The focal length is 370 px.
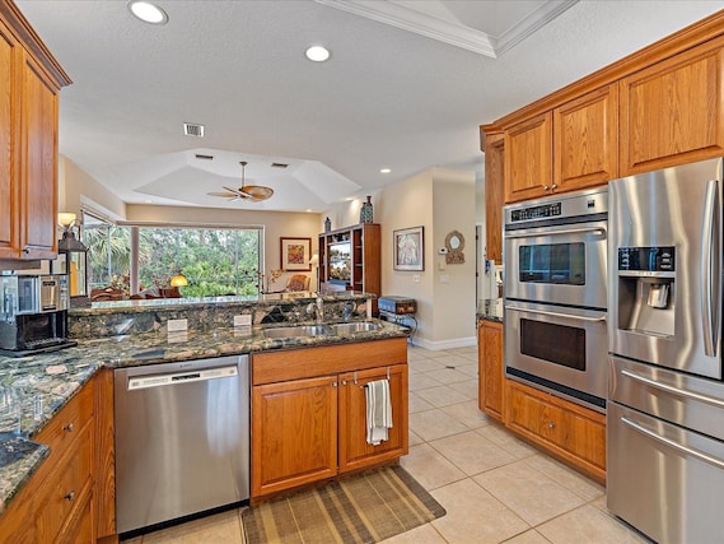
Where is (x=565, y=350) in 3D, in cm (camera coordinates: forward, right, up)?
(234, 128, -49)

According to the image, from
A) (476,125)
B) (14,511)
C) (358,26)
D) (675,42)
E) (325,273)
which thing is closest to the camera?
(14,511)

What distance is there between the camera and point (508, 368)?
2.79m

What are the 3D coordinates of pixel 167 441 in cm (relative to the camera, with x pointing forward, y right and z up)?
(186, -96, -84)

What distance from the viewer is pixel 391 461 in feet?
8.11

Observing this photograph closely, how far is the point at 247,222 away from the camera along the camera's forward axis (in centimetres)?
929

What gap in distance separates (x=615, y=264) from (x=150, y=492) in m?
2.64

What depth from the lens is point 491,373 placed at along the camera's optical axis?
3021 mm

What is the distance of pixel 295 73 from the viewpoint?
8.99ft

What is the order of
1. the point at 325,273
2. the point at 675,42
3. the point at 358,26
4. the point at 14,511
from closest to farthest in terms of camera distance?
the point at 14,511 → the point at 675,42 → the point at 358,26 → the point at 325,273

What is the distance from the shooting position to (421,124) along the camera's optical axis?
3.75 meters

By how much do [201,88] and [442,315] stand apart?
4165 millimetres

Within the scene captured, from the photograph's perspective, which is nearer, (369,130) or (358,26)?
(358,26)

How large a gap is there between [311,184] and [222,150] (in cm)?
257

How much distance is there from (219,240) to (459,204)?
20.1 feet

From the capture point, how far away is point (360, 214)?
23.4 ft

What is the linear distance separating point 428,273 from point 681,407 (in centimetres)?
400

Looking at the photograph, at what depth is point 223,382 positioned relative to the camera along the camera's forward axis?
6.39ft

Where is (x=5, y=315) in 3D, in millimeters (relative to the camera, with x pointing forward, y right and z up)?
(1888, -1786, -217)

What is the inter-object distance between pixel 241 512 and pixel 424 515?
0.99m

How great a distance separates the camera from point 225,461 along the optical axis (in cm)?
198

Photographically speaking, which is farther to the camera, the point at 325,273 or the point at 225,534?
the point at 325,273

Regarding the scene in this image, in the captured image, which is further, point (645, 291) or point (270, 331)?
point (270, 331)
